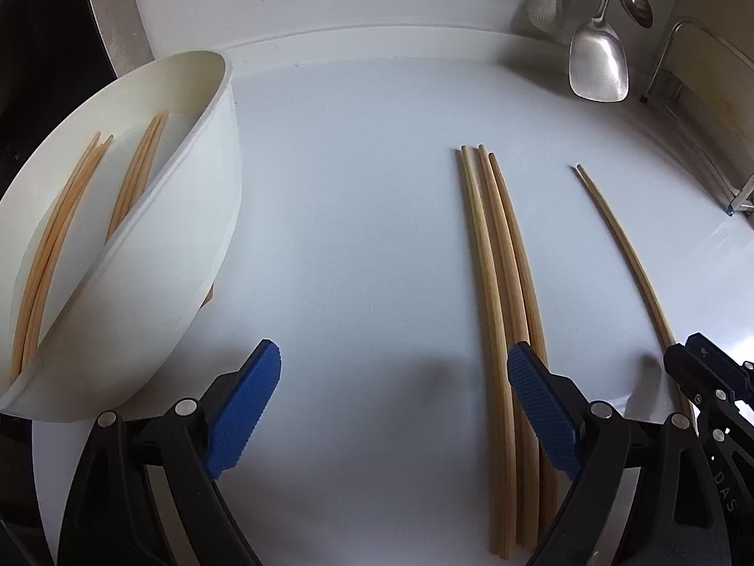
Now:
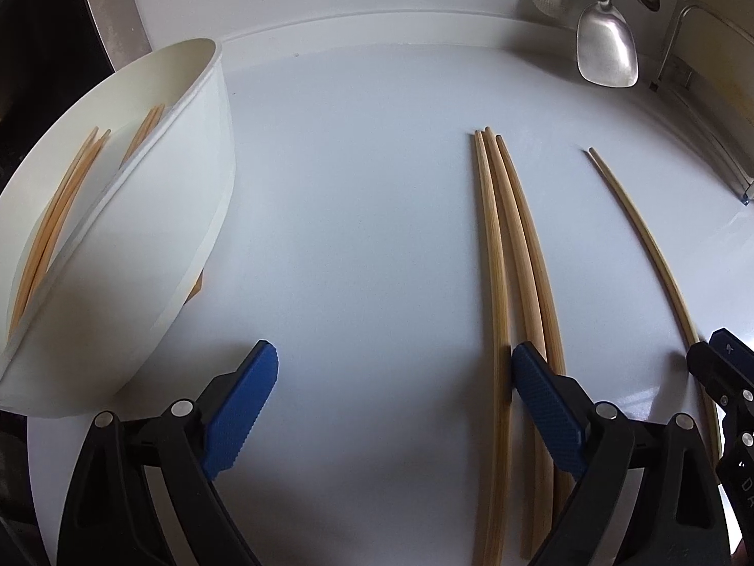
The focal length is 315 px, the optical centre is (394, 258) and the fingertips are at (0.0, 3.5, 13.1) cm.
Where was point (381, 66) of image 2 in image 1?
[380, 79]
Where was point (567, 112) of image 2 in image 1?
[558, 128]
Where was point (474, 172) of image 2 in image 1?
[467, 185]
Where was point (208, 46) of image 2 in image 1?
[217, 61]
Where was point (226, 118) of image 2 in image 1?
[236, 133]
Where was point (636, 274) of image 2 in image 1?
[616, 282]
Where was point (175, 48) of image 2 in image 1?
[181, 58]
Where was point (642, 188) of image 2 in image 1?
[628, 205]
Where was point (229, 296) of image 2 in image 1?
[238, 299]
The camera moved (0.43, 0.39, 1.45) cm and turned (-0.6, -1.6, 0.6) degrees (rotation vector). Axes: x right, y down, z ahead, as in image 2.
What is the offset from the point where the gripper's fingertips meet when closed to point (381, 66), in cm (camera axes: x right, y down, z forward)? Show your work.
In image 1: (380, 79)
Lens distortion: too large to triangulate
Depth by eye ≈ 25.8 cm
Right of the camera ≈ -1.2 cm
Down from the camera ≈ -18.1 cm
From the fingertips = (right, down, depth) - fingertips = (-1.2, -18.1, 25.8) - (0.0, 3.5, 13.1) = (-1.2, -21.6, 12.7) cm
Would the fingertips close on that exact spot? no
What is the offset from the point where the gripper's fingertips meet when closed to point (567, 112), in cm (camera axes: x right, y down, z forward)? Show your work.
In image 1: (558, 128)
Lens distortion: too large to triangulate
Depth by eye ≈ 22.0 cm
Right of the camera ≈ 14.9 cm
Down from the camera ≈ -12.6 cm
From the fingertips = (right, down, depth) - fingertips = (14.9, -12.6, 22.0) - (0.0, 3.5, 13.1) = (14.9, -16.1, 8.9) cm
Would the fingertips close on that exact spot? no
